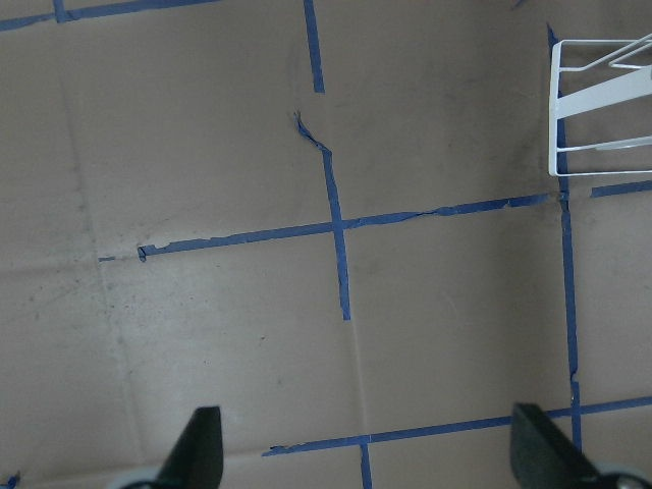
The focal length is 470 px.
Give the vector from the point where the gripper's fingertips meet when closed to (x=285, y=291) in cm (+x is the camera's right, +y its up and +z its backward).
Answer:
(-6.0, 0.7, -33.8)

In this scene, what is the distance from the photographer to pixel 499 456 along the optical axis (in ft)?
1.73

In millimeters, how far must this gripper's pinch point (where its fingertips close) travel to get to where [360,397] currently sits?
373

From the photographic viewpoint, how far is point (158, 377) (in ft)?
1.66

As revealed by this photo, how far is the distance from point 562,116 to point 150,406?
52.0 centimetres

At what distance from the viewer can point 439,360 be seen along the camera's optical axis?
20.12 inches

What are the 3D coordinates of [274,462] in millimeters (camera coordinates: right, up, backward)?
(-64, -245, -522)

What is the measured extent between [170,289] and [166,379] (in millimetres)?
99

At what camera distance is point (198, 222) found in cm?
48.6

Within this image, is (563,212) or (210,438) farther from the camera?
(563,212)

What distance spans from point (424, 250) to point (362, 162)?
11.2 cm

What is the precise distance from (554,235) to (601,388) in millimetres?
182

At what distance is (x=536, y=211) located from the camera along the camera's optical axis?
0.49 meters

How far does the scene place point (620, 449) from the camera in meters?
0.53

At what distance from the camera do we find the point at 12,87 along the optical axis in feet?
1.52

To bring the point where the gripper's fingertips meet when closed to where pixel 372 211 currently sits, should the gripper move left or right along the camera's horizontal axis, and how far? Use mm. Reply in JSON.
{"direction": "right", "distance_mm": 31}

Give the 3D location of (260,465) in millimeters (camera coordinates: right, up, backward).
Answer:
(-80, -248, -522)

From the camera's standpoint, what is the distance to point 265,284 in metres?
0.50

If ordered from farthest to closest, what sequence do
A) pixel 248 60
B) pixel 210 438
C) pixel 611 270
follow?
pixel 611 270 → pixel 248 60 → pixel 210 438

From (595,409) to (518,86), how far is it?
363 millimetres

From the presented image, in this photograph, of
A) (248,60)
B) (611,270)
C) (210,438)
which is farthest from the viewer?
(611,270)

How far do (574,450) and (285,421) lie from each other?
1.444 ft

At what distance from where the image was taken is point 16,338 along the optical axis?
1.632 ft

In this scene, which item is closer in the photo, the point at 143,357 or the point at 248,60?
the point at 248,60

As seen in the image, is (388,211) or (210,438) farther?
(388,211)

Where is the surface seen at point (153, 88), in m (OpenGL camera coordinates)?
(-0.178, 0.153, -0.468)

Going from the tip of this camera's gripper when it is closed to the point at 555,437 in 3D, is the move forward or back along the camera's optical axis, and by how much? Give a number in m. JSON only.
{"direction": "back", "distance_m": 0.038}
